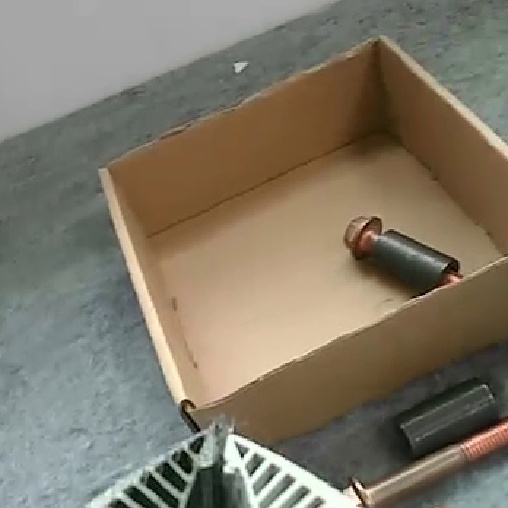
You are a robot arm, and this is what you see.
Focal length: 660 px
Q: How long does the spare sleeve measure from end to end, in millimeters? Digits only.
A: 34
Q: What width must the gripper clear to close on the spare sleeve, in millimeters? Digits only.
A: 17
